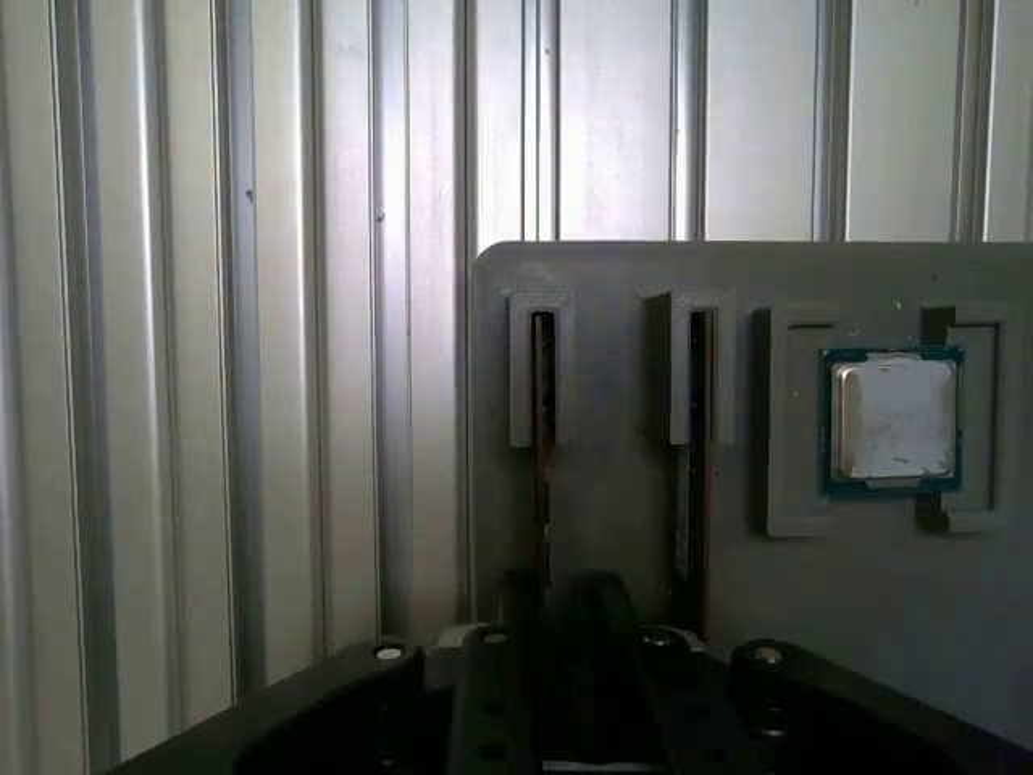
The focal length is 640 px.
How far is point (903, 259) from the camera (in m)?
0.165
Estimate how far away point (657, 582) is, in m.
0.167
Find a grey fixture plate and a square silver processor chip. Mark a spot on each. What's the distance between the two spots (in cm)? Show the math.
Grey fixture plate: pixel (920, 606), depth: about 17.2 cm
Square silver processor chip: pixel (894, 402), depth: about 15.6 cm
Offset across the image: about 5.8 cm
Depth offset = 17.2 - 15.6 = 1.6 cm
Distance = sqrt(offset across the image^2 + depth offset^2) = sqrt(5.8^2 + 1.6^2) = 6.0 cm
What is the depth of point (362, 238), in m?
0.167
